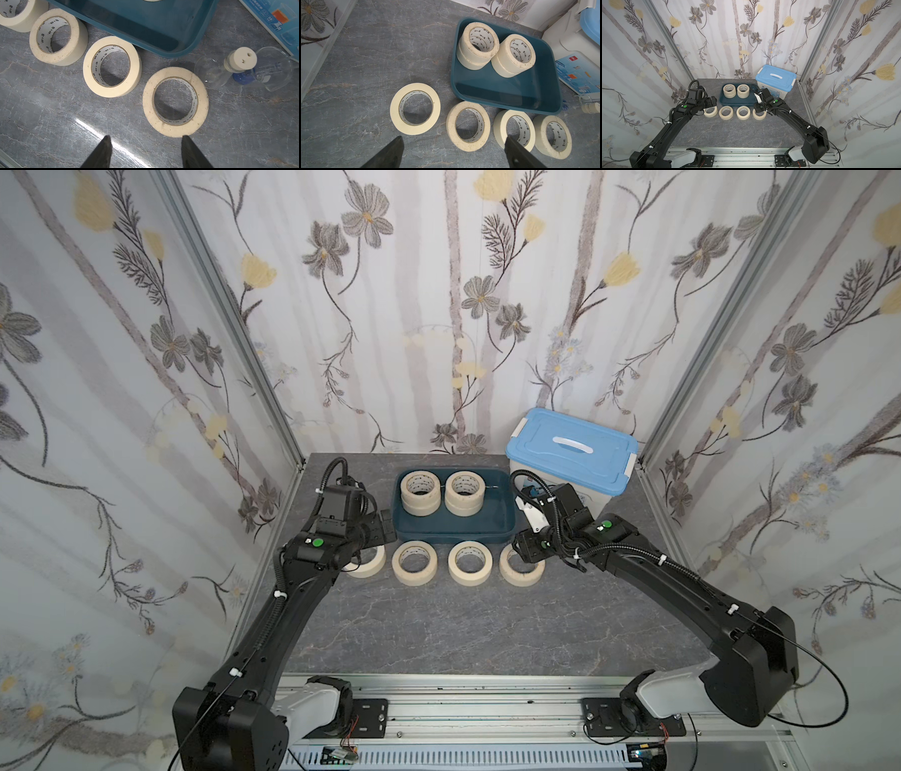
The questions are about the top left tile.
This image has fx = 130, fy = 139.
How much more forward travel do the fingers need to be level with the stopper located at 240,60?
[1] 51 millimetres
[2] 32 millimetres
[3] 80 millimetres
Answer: [3] 80 millimetres
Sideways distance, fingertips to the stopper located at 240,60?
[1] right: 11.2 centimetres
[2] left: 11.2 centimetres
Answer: [1] right: 11.2 centimetres
